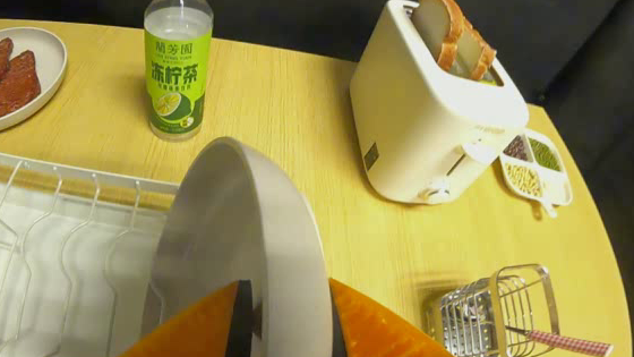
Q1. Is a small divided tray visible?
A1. yes

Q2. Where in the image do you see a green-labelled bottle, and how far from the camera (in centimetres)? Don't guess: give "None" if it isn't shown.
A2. 179,47, 25.7 centimeters

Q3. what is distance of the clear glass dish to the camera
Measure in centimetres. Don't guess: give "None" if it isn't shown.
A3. None

